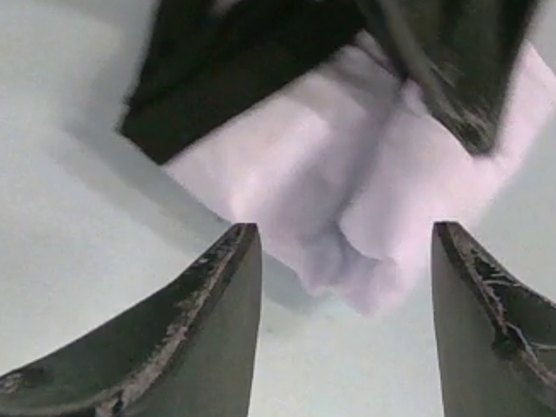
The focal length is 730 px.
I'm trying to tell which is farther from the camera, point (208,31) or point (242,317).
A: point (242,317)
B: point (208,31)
B
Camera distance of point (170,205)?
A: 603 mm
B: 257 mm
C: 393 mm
B
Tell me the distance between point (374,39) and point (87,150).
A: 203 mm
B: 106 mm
B
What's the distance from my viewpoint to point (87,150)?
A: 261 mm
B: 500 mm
A
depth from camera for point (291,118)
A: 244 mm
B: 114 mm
A
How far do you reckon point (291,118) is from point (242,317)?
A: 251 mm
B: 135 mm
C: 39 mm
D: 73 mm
B
